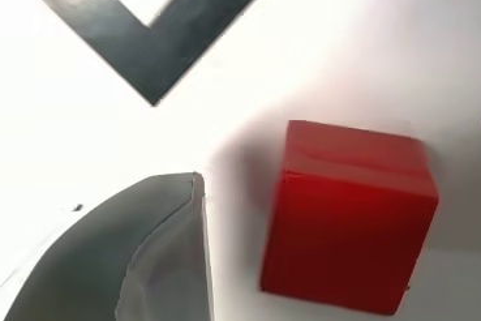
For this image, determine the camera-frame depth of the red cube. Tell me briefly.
5.1 inches, roughly.
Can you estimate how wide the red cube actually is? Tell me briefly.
Somewhere near 1.5 inches.
